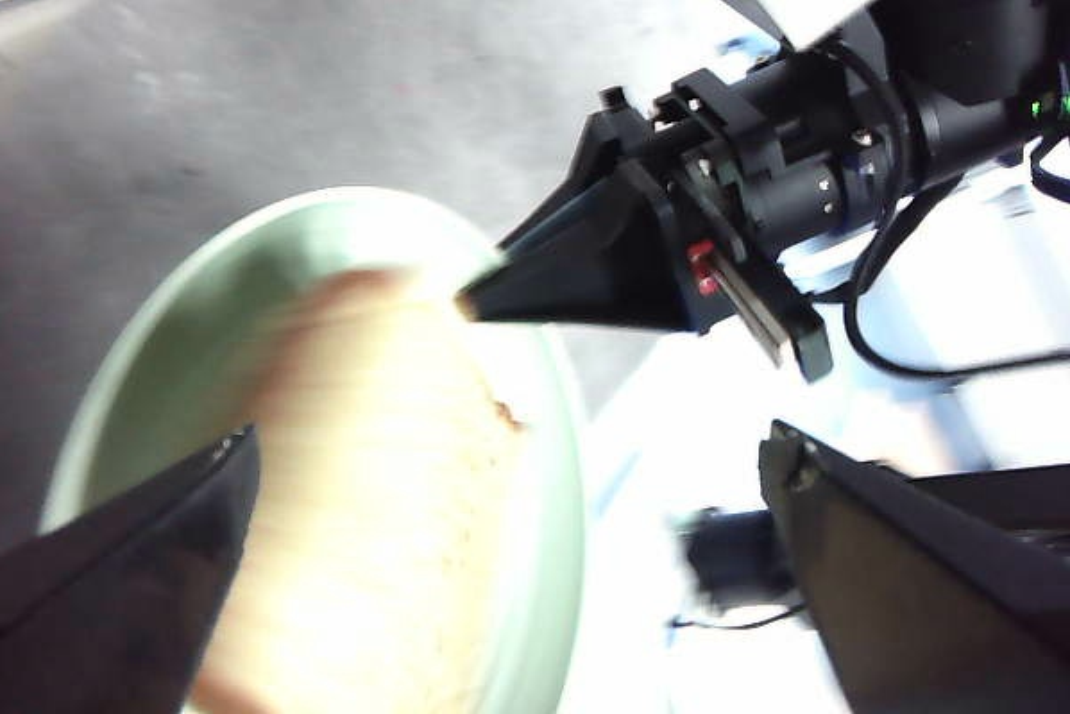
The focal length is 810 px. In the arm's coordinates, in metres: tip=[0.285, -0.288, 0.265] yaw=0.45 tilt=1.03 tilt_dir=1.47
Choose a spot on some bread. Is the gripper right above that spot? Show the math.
Bread: pixel (362, 596)
Going straight down, the gripper lands at: (65, 587)
Gap right in the image ≈ 0.041 m
Gap up in the image ≈ -0.012 m
Image right, in the arm's axes = (cos(yaw), sin(yaw)) = (cos(0.45), sin(0.45)) = (0.900, 0.435)
Image up, in the arm's axes = (-sin(yaw), cos(yaw)) = (-0.435, 0.900)
Move = gap right × image right + gap up × image up = 0.041 × (0.900, 0.435) + (-0.012) × (-0.435, 0.900) = (0.042, 0.007) m
Goal = tip + move = (0.285, -0.288) + (0.042, 0.007) = (0.327, -0.281) m
Length of the move = √(0.042² + 0.007²) = 0.043 m
Lined up (within 0.02 m)? 0.043 ≥ 0.02, so no
